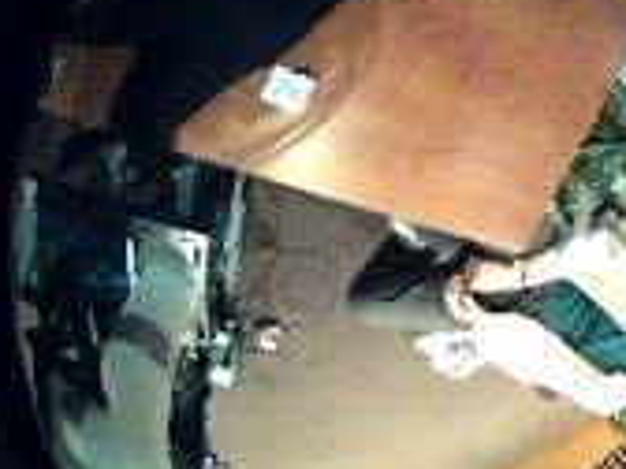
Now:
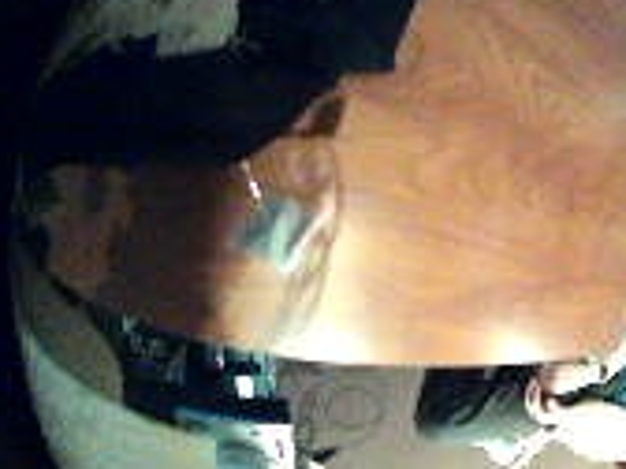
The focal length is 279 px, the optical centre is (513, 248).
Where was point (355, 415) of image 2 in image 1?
[309, 296]
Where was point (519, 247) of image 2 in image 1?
[404, 103]
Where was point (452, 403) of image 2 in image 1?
[381, 282]
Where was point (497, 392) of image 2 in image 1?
[427, 282]
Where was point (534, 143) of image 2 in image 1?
[433, 16]
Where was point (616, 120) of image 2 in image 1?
[543, 16]
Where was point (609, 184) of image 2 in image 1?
[522, 72]
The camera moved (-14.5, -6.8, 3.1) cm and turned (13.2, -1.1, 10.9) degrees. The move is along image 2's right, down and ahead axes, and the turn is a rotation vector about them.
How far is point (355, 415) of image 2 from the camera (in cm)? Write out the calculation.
Same point in image 1: (309, 296)
Lens distortion: too large to triangulate
Estimated depth ~ 90.3 cm
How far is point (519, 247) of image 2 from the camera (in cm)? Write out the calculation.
Same point in image 1: (404, 103)
Lens distortion: too large to triangulate
Estimated depth ~ 27.9 cm
